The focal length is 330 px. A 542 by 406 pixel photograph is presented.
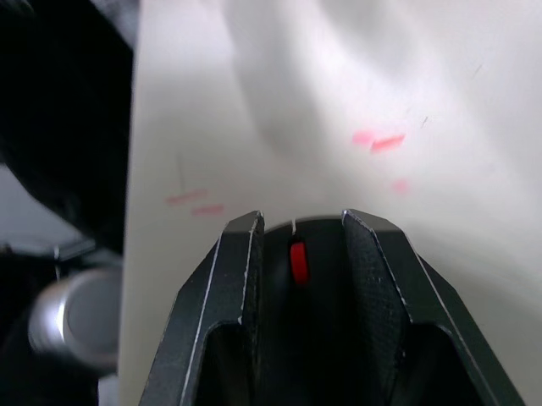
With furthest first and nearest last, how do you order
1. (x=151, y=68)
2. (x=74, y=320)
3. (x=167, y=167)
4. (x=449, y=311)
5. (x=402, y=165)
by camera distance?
(x=74, y=320)
(x=151, y=68)
(x=167, y=167)
(x=402, y=165)
(x=449, y=311)

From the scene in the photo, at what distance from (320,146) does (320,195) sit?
25 mm

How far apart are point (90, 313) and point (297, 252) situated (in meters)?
0.248

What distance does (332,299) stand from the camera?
9.2cm

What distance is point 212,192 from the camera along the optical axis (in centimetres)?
15.6

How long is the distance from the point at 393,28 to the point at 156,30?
0.161 meters

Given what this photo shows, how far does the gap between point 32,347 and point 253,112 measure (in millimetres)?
258

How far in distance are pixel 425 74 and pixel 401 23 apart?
4.0 centimetres

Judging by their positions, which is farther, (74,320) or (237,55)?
(74,320)

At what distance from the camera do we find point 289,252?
4.01 inches

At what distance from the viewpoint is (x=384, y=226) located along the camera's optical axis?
79 millimetres

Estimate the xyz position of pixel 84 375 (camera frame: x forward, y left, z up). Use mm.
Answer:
(261, 147, -142)

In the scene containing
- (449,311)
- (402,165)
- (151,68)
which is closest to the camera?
(449,311)

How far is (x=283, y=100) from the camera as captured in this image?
0.171 metres

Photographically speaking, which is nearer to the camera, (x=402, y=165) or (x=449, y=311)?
(x=449, y=311)

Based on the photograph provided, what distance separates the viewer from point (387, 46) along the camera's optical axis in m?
0.169

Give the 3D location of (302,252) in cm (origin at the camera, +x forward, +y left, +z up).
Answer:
(9.9, -1.0, -1.6)

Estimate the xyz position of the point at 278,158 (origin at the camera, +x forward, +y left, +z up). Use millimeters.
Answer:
(155, -4, 19)

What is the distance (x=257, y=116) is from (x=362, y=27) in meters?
0.078

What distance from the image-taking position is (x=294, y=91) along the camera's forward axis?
171 mm

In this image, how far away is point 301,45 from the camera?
0.186m

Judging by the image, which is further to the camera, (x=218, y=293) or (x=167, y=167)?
(x=167, y=167)

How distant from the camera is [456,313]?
0.060 meters
